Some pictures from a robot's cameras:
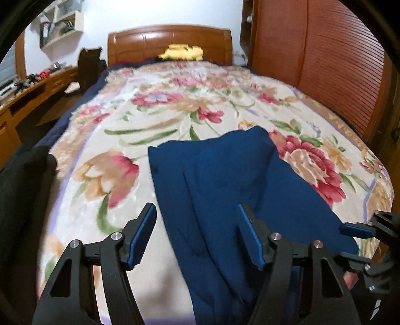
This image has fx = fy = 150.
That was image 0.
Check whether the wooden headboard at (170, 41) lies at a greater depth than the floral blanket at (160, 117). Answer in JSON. {"answer": true}
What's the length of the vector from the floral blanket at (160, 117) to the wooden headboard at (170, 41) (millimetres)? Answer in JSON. {"answer_mm": 1449}
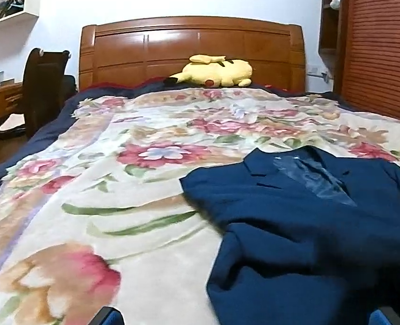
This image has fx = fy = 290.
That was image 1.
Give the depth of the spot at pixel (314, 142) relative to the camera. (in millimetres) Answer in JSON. {"answer_mm": 710}
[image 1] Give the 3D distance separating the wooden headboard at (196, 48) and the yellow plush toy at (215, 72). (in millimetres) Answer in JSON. {"answer_mm": 273}
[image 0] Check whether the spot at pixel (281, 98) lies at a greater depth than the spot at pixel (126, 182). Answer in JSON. {"answer": true}
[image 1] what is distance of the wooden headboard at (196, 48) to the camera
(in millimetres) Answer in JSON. {"answer_mm": 1702}
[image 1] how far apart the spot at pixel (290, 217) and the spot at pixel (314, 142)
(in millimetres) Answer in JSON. {"answer_mm": 473}
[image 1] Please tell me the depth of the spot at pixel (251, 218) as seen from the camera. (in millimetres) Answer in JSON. {"answer_mm": 300}
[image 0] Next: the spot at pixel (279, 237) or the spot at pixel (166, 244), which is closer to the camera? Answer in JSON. {"answer": "spot at pixel (279, 237)"}
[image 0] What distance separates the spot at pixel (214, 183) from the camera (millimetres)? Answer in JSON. {"answer_mm": 192}
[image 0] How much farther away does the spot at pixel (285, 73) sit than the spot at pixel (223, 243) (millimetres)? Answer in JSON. {"answer_mm": 794}
